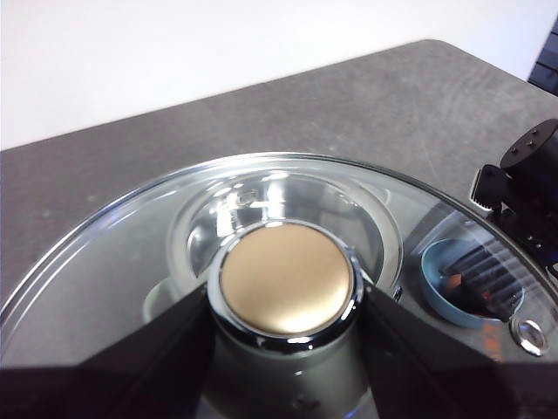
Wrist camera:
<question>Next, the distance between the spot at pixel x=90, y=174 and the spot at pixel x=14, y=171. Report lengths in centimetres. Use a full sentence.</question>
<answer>The straight-line distance between the spot at pixel x=90, y=174 and the spot at pixel x=14, y=171 is 12.9 centimetres.</answer>
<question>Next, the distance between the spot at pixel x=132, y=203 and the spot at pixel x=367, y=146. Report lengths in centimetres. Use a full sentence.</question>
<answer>The straight-line distance between the spot at pixel x=132, y=203 and the spot at pixel x=367, y=146 is 60.0 centimetres.</answer>
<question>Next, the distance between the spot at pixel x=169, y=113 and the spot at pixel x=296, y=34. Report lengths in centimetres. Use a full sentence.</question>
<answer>The straight-line distance between the spot at pixel x=169, y=113 and the spot at pixel x=296, y=34 is 32.7 centimetres.</answer>
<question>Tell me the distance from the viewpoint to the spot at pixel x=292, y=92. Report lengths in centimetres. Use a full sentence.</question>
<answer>Relative to the camera, the spot at pixel x=292, y=92 sits at a depth of 86.8 centimetres.</answer>
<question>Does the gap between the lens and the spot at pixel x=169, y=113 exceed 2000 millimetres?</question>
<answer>No</answer>
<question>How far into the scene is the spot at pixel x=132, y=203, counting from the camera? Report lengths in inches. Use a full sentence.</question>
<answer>The distance between the lens and the spot at pixel x=132, y=203 is 7.5 inches.</answer>
